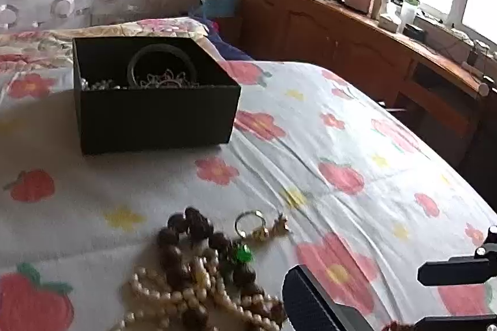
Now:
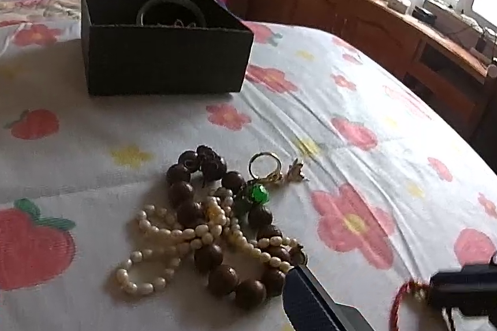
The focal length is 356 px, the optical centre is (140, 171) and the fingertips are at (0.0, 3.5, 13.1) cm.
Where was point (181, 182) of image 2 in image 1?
[170, 246]
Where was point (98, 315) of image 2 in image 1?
out of view
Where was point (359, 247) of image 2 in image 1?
[341, 295]
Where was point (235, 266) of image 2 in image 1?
[219, 325]
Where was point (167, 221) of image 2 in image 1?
[158, 282]
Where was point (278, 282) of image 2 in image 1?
out of view
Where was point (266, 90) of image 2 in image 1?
[255, 138]
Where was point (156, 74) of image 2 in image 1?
[146, 132]
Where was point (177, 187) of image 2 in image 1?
[166, 251]
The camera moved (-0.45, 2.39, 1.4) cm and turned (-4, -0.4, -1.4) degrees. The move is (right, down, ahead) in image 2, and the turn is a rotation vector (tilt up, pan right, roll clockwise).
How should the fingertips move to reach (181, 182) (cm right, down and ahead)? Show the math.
Match in image 1: (170, 246)
Lens distortion: small
With the camera's turn undone = (170, 246) rotated by (4, 0.4, 1.4) degrees = (171, 221)
Shift in y = 221 - 182 = 39 px
Pixels from centre = 221 - 171 = 50 px
Depth = (focal length * move down - pixels from centre * move ahead) / shift = (356 * 2.39 - 50 * 1.4) / 39 = (850.84 - 70) / 39 = 780.84 / 39 = 20.0 cm
Right of the camera = (x - centre x) * depth / focal length = (181 - 140) * 20.0 / 356 = 2.3 cm
Down from the camera = (y - centre y) * depth / focal length = (182 - 171) * 20.0 / 356 = 0.6 cm
From the fingertips = (right, down, depth) - fingertips = (2.3, 0.6, 20.0) - (0.0, 3.5, 13.1) = (2.3, -2.9, 6.9) cm
Would closing now pinch that exact spot? no
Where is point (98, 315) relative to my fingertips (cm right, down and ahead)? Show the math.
Match in image 1: out of view, so can't triangulate
Estimated depth: about 14.4 cm
Right of the camera: about -1.8 cm
Down from the camera: about 6.2 cm
From the fingertips = (right, down, depth) - fingertips = (-1.8, 6.2, 14.4) - (0.0, 3.5, 13.1) = (-1.8, 2.7, 1.3) cm
Would closing now pinch that exact spot? no
